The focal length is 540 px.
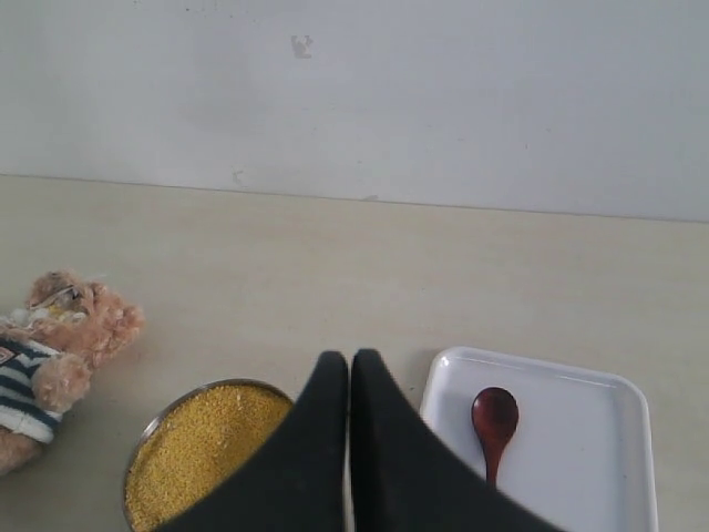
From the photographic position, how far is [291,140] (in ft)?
2.546

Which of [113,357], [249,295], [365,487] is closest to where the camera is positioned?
[365,487]

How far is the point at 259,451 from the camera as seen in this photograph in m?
0.077

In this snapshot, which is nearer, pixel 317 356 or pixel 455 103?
pixel 317 356

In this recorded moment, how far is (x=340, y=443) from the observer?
0.263 feet

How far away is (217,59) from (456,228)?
1.277 ft

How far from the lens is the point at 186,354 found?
2.037 feet

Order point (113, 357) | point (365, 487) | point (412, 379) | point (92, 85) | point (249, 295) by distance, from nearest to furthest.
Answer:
point (365, 487)
point (412, 379)
point (113, 357)
point (249, 295)
point (92, 85)

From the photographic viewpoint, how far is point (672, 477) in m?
0.459

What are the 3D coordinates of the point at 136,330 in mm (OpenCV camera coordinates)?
(-238, 97, 607)

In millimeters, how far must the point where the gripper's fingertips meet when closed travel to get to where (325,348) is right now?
493

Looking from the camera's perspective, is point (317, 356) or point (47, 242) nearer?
point (317, 356)

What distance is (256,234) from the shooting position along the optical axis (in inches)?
30.66

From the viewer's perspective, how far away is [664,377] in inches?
20.95

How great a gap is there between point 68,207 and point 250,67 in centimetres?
40.7

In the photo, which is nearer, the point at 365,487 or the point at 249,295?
the point at 365,487

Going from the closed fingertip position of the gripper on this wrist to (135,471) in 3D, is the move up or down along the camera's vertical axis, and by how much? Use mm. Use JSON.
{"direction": "down", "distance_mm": 153}

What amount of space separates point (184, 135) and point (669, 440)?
28.13 inches

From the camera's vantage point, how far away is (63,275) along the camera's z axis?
1.985 feet

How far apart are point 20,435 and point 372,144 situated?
513 mm

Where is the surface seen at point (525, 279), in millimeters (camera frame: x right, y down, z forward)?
(207, 44, 652)

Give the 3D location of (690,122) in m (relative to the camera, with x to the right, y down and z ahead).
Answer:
(0.375, -0.133, 0.611)

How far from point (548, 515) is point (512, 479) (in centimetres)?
3.8

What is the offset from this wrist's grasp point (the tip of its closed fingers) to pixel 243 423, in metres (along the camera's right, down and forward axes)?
(-0.094, 0.126, 0.357)

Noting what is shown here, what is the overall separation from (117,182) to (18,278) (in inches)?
9.39

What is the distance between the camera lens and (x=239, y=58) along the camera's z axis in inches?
28.01

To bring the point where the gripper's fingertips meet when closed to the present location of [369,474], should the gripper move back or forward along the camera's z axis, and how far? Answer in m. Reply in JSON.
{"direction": "back", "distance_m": 0.043}
